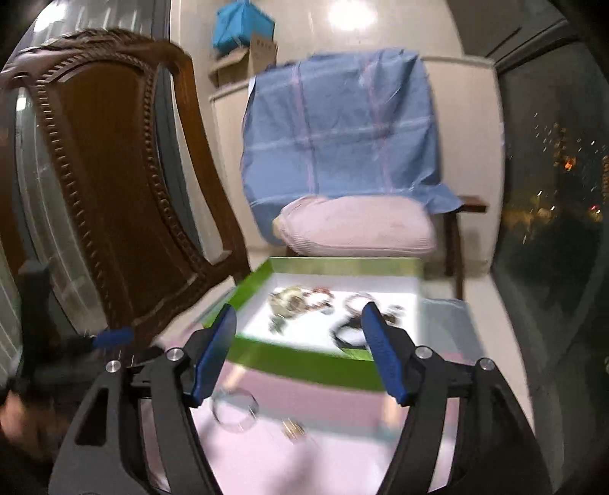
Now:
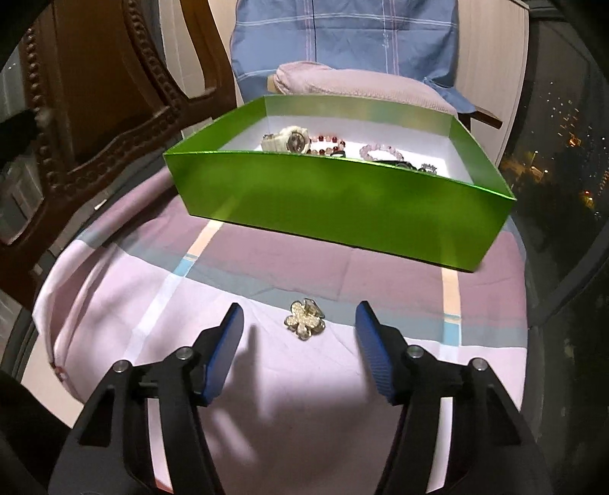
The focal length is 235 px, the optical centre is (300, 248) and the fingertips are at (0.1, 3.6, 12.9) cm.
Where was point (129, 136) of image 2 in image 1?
[172, 300]
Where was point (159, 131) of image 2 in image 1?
[193, 294]
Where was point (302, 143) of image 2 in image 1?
[300, 303]
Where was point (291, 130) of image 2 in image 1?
[291, 295]
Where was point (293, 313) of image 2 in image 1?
[284, 425]
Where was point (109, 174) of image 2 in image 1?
[161, 326]
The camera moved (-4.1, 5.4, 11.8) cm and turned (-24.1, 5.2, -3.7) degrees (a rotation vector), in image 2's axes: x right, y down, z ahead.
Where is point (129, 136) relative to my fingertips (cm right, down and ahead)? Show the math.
In image 1: (172, 300)
Lens distortion: too large to triangulate
Estimated depth ≈ 18.2 cm
Right of the camera ≈ -18.6 cm
Down from the camera ≈ -12.1 cm
From the fingertips = (right, down, depth) - fingertips = (-18.6, -12.1, 18.2) - (0.1, 3.6, 12.9) = (-18.7, -15.7, 5.3) cm
Would the fingertips close on that exact spot? no
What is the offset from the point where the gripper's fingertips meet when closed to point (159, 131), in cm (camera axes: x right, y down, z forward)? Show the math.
In image 1: (193, 294)
Lens distortion: too large to triangulate
Estimated depth ≈ 21.5 cm
Right of the camera ≈ -16.7 cm
Down from the camera ≈ -13.8 cm
From the fingertips = (right, down, depth) - fingertips = (-16.7, -13.8, 21.5) - (0.1, 3.6, 12.9) = (-16.8, -17.4, 8.6) cm
Would the fingertips close on that exact spot? no
